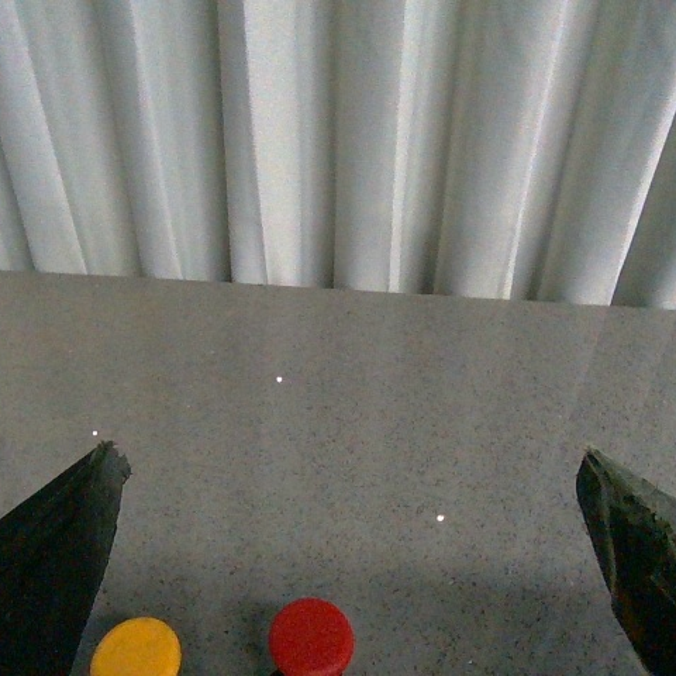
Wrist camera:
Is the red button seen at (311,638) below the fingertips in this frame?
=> yes
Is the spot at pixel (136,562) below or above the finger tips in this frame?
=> below
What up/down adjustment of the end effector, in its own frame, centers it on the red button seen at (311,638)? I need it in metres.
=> down by 0.16 metres
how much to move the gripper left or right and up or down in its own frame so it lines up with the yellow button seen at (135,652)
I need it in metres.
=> left by 0.08 metres; down by 0.17 metres
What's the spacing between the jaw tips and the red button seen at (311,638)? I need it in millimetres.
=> 179 millimetres
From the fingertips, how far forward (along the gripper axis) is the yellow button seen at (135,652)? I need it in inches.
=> 3 inches
